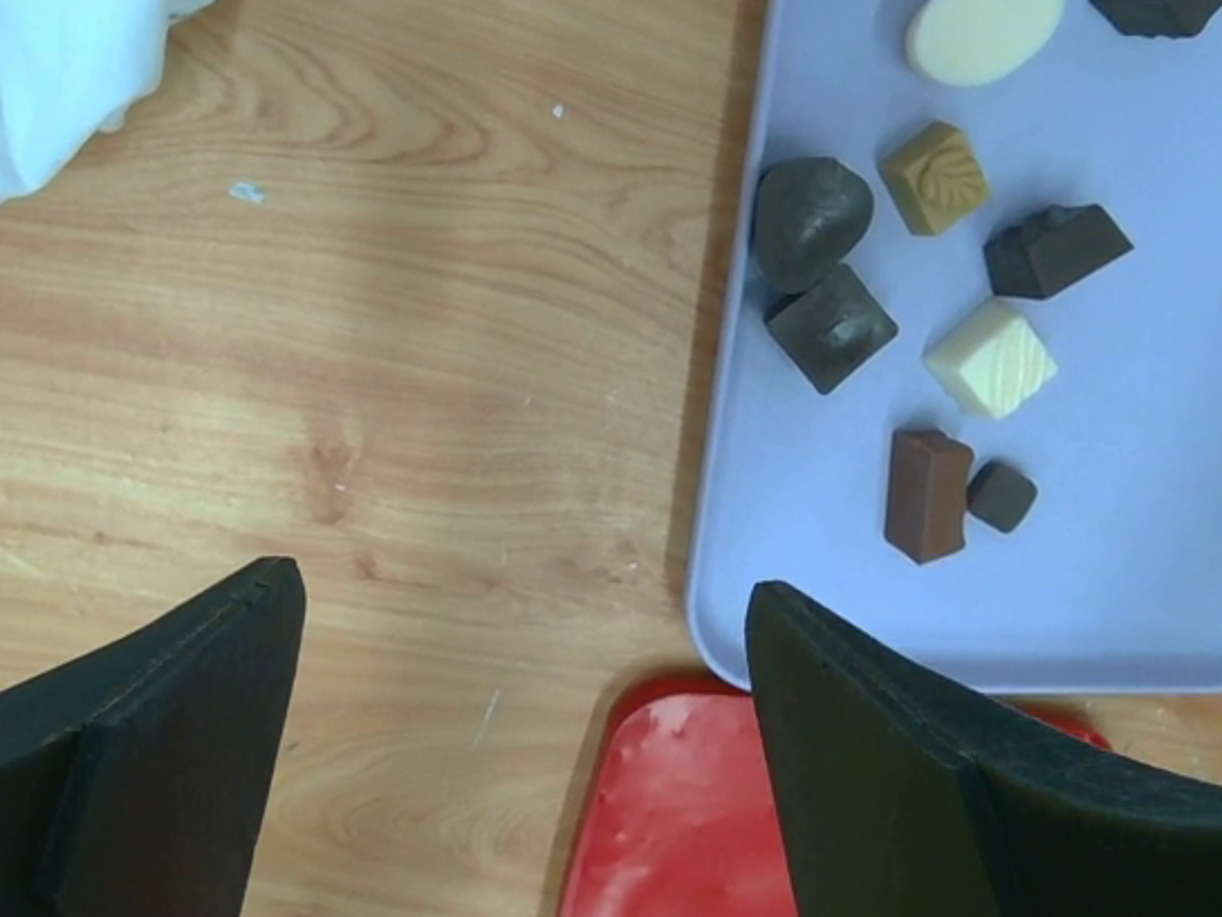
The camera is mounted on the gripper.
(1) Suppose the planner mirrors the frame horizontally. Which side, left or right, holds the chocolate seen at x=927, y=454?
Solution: Left
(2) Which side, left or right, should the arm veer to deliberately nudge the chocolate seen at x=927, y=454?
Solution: Right
